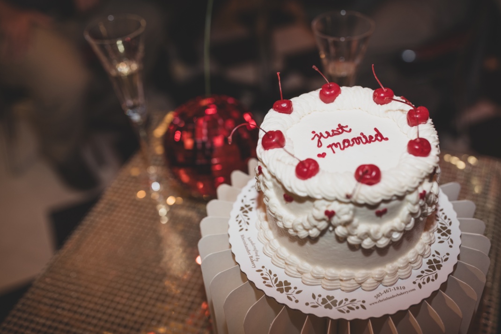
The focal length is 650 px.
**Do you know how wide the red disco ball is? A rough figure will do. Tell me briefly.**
Just about 0.09 m.

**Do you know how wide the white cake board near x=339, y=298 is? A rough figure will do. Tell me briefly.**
Just about 0.18 m.

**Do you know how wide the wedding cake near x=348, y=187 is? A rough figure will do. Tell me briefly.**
Just about 0.17 m.

